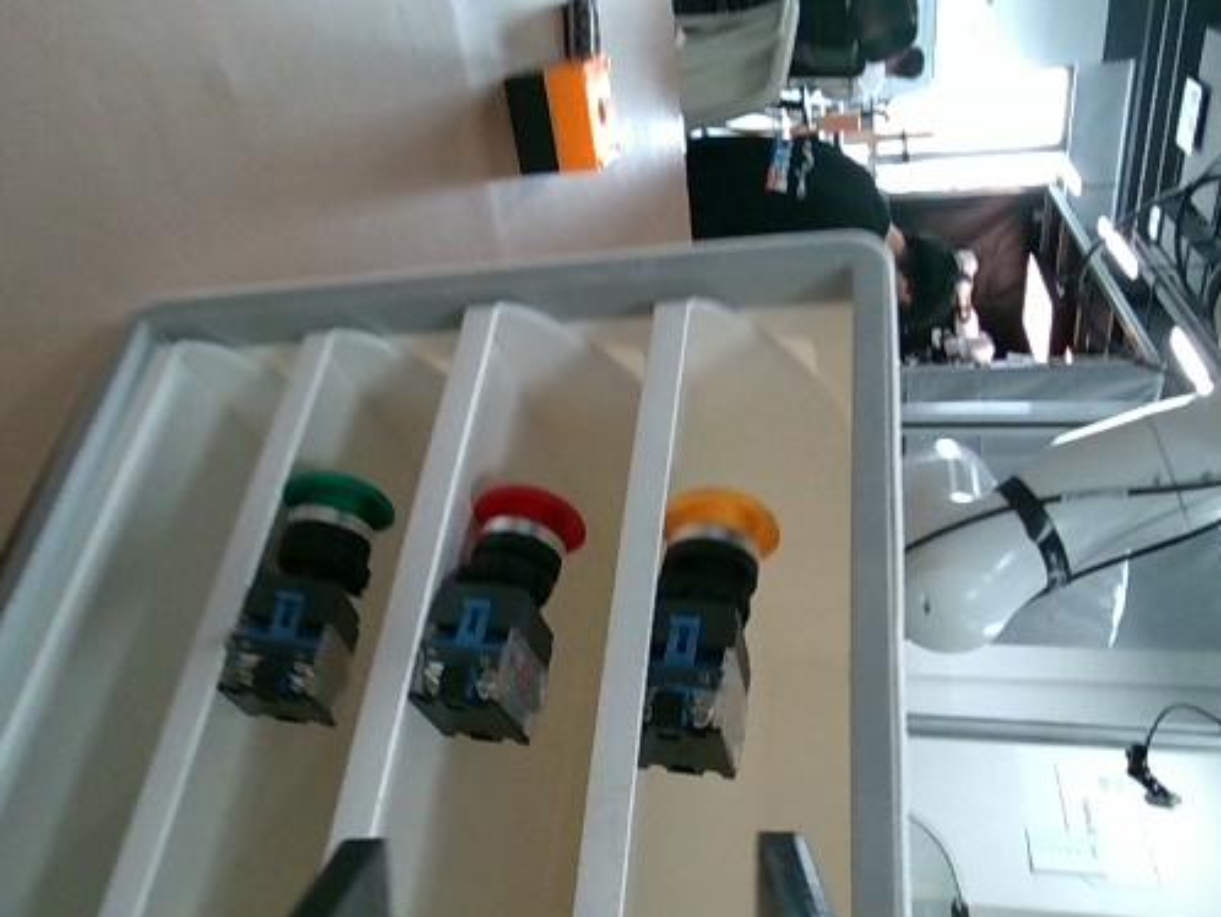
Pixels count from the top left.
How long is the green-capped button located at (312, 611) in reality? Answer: Approximately 78 millimetres.
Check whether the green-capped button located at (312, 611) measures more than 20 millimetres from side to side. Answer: Yes.
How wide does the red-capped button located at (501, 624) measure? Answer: Approximately 36 millimetres.
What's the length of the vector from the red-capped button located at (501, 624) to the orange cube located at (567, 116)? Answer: Approximately 588 millimetres.
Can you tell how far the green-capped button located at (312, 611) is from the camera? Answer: Approximately 286 millimetres.
